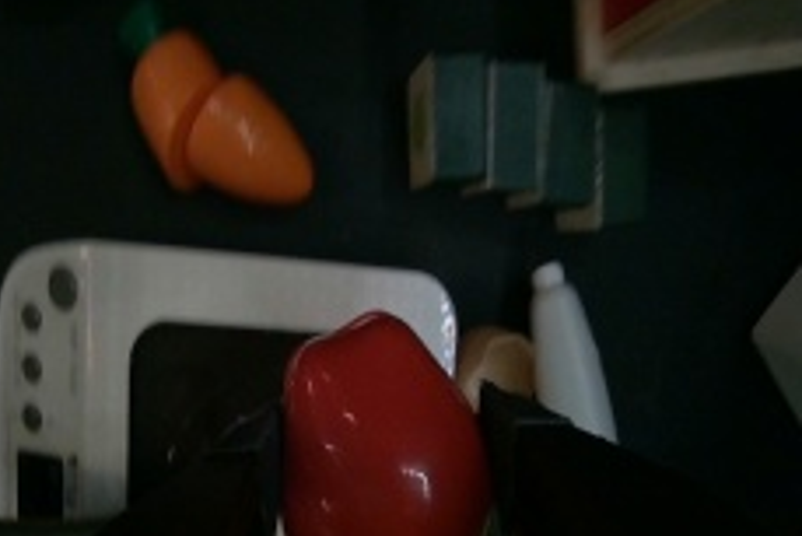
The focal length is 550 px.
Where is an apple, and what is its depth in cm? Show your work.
Location: (386, 509)
Opposite edges: (285, 462), (485, 462)
Apparent size = 485 - 285 = 200 px
Actual size ~ 4.5 cm
Distance from the camera = focal length * actual size / apparent size = 550 * 4.5 / 200 = 12.4 cm
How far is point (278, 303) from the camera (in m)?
0.220
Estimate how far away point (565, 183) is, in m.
0.217
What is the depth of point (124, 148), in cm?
21.5
